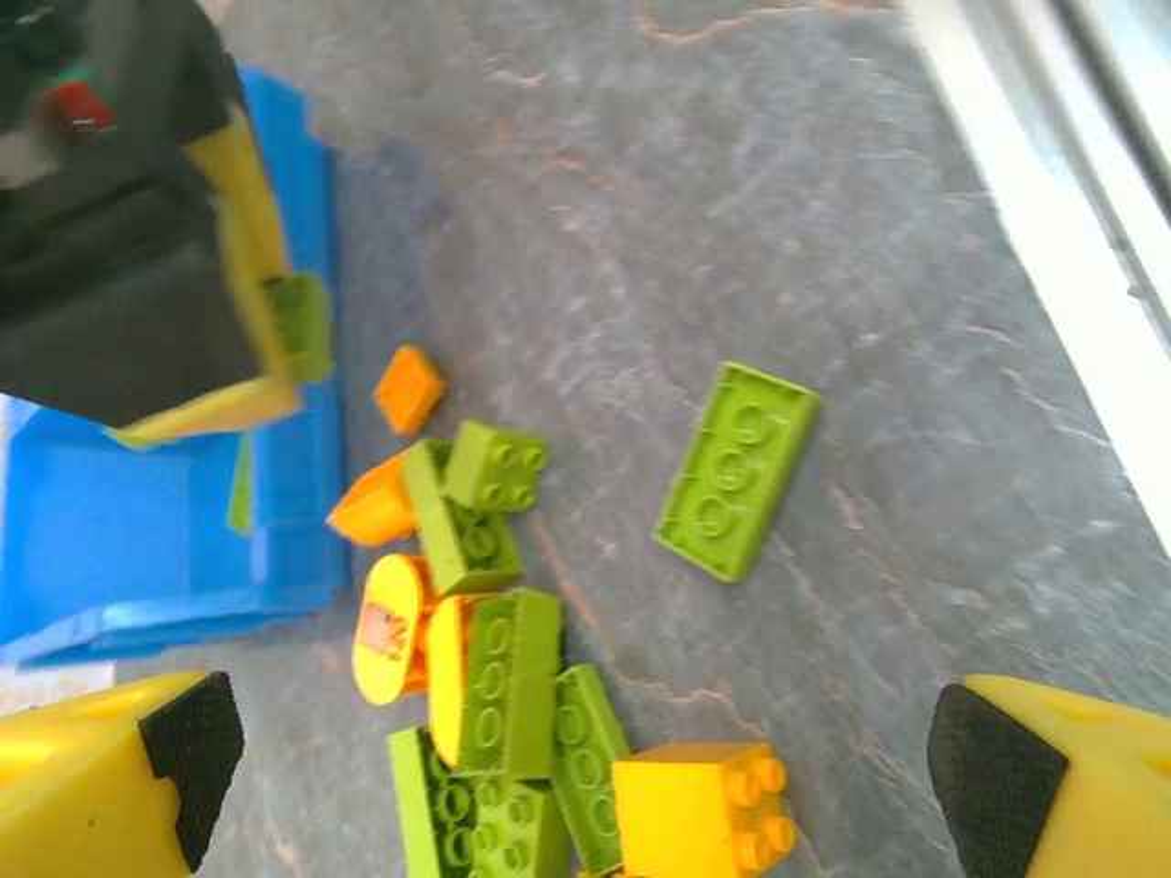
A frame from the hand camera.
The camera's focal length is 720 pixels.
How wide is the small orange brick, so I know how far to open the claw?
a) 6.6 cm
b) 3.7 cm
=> b)
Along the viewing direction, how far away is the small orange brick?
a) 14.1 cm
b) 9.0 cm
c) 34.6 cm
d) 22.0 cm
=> c)
